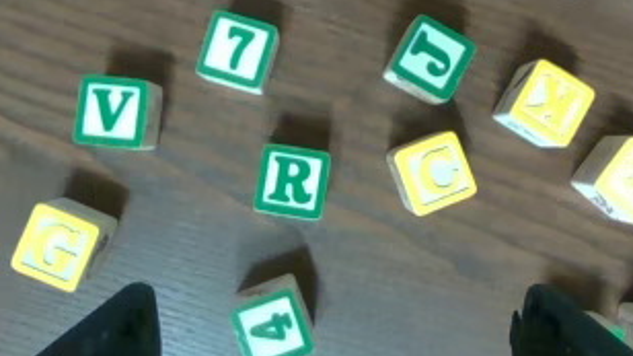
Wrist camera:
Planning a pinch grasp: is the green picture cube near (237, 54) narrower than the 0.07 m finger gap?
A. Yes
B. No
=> A.
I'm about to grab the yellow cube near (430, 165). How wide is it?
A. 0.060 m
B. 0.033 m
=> B.
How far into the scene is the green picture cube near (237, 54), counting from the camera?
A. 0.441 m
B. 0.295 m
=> B.
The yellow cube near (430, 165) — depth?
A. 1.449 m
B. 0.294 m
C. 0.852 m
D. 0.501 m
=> B.
